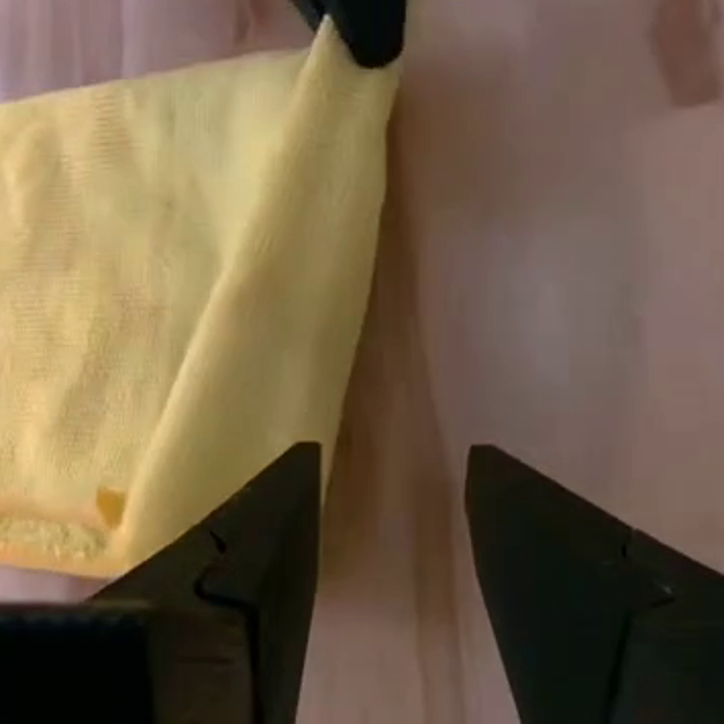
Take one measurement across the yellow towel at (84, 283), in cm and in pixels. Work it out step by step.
Real span ≈ 14.4 cm
Edges: (43, 567), (114, 84)
Span in the image = sqrt((114 - 43)^2 + (567 - 84)^2) = 488 px
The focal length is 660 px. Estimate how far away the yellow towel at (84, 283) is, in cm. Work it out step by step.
Depth = focal length * real span / span in the image = 660 * 14.4 / 488 = 19.5 cm
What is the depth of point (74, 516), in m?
0.177
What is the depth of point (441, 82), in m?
0.180
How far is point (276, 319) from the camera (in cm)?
15.2
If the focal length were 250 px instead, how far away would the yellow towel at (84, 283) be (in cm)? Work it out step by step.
Depth = focal length * real span / span in the image = 250 * 14.4 / 488 = 7.4 cm
